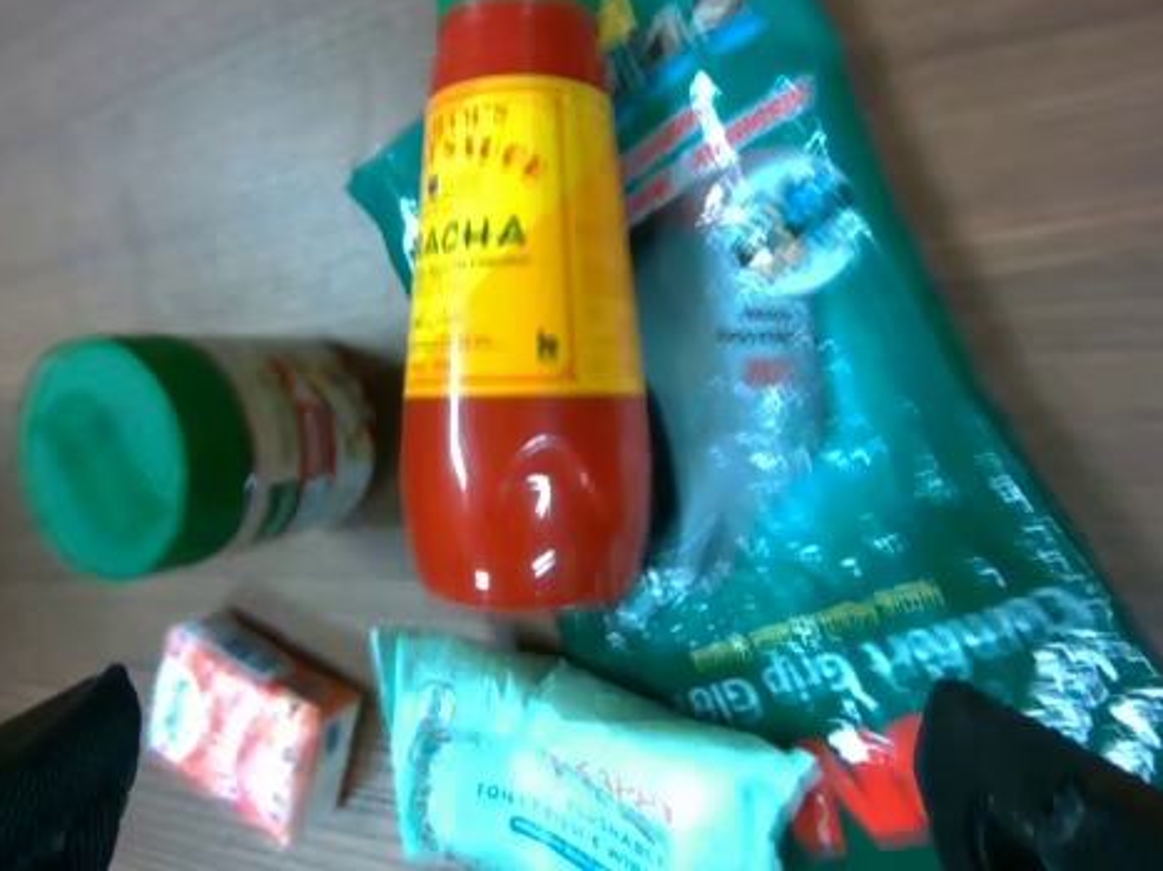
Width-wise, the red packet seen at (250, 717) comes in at 7.6 centimeters.
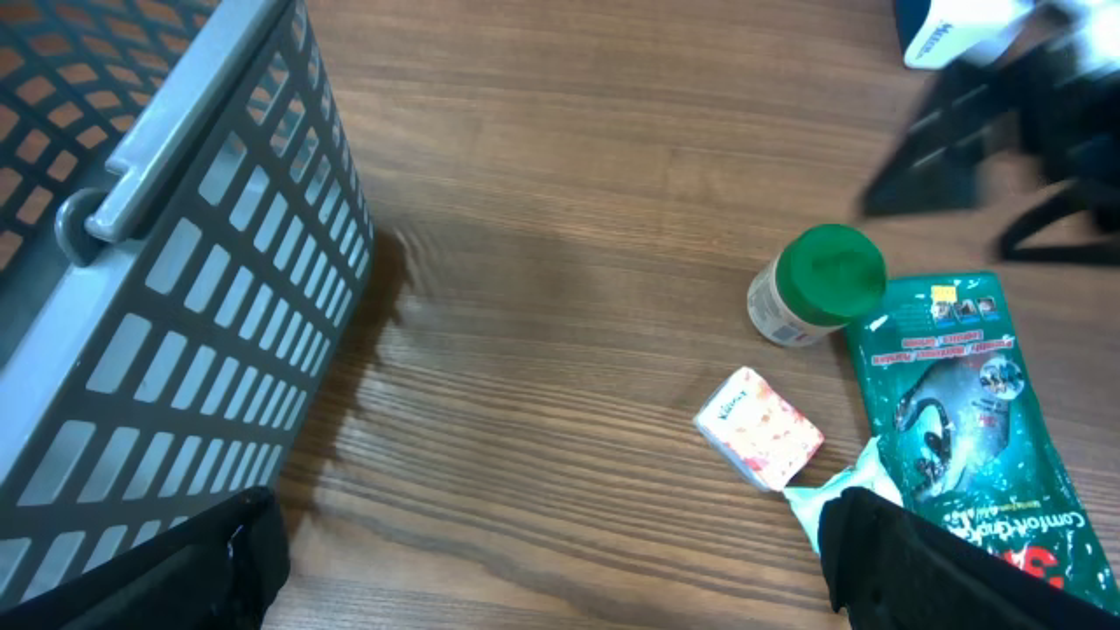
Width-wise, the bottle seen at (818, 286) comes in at 6.5 centimeters.
